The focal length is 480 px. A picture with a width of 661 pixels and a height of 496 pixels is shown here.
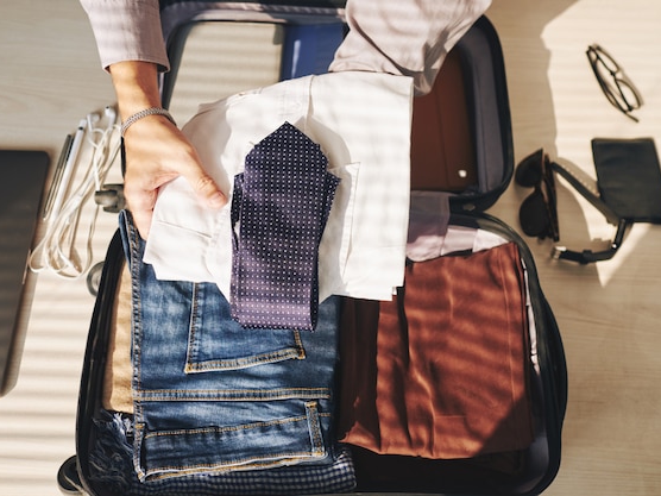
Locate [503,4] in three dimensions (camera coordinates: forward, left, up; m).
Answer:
(0.94, -0.34, 0.48)

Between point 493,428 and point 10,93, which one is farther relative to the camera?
point 10,93

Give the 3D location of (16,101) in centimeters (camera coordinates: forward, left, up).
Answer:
(83, 55, 26)

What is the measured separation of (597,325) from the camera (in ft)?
2.53

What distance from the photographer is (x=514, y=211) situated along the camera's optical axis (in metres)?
0.82

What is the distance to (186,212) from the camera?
1.91ft

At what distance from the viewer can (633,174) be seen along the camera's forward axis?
2.73ft

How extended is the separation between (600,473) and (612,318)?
236mm

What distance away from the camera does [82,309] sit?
0.75m

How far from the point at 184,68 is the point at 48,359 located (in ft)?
1.72

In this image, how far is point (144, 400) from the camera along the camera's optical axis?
60cm

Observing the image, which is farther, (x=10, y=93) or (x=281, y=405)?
(x=10, y=93)

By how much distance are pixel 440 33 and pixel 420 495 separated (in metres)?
0.61

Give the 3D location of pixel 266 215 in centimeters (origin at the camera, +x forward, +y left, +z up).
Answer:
(58, 8, 4)

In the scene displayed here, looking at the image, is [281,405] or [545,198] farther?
[545,198]

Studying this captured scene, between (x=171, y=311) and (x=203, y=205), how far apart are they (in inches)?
6.2

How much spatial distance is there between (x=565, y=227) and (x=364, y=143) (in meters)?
0.42

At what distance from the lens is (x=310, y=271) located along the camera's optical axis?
1.88 feet

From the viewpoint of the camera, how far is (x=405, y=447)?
62 cm

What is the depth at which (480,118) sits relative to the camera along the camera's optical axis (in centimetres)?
81

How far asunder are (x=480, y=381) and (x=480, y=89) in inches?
19.5
